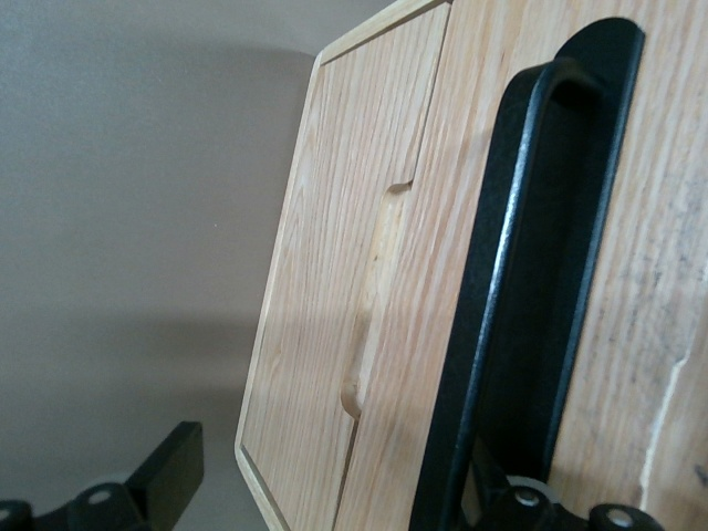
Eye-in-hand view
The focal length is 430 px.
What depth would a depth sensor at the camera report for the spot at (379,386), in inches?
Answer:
It's about 8.0 inches away.
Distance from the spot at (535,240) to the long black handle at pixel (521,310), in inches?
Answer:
I get 0.9 inches.
